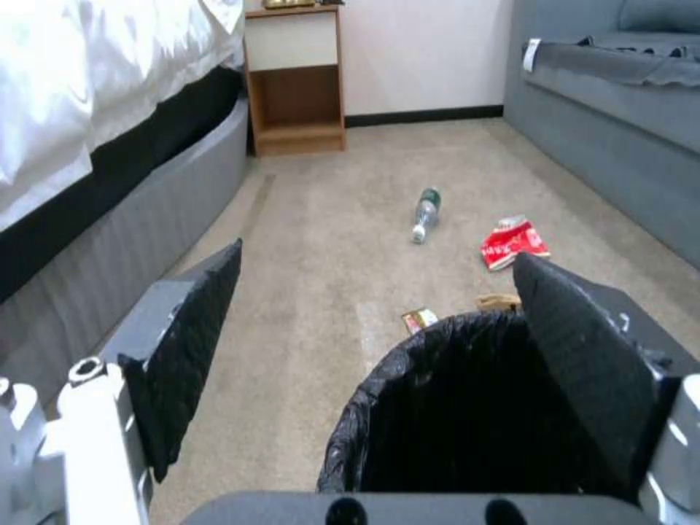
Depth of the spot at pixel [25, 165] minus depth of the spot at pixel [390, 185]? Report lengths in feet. -2.6
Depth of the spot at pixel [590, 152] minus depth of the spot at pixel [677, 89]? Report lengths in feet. 1.1
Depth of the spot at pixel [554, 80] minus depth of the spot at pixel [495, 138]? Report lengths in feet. -1.0
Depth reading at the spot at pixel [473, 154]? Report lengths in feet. 4.7
